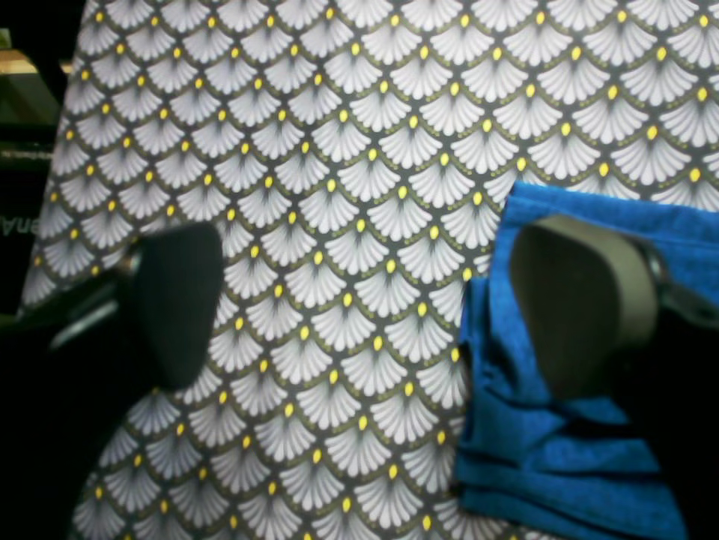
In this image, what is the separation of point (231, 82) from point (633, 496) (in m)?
0.293

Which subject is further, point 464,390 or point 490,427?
point 464,390

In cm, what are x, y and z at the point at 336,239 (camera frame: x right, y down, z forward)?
(-1.2, -1.6, 21.8)

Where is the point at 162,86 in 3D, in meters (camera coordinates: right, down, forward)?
(-0.120, -0.112, 0.254)

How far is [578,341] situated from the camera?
2.93 inches

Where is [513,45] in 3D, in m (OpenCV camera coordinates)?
(0.082, -0.119, 0.212)

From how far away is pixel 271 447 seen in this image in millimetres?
209

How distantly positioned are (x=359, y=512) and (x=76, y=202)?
0.790 ft

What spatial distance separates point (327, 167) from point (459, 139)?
7.2 centimetres

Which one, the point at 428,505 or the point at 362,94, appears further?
the point at 362,94

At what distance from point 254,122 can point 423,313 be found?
14.6 centimetres

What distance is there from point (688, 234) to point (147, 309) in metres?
0.217

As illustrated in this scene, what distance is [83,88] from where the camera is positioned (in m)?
0.265

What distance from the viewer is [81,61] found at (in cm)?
26.9

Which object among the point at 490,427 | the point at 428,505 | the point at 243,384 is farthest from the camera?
the point at 243,384

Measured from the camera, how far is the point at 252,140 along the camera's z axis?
237 mm

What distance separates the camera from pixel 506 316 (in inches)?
6.91

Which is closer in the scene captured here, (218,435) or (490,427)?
(490,427)

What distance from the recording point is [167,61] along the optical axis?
0.256 meters

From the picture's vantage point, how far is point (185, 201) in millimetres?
240

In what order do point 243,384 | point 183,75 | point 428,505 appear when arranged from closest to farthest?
point 428,505 → point 243,384 → point 183,75

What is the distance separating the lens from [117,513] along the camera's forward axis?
22.0cm
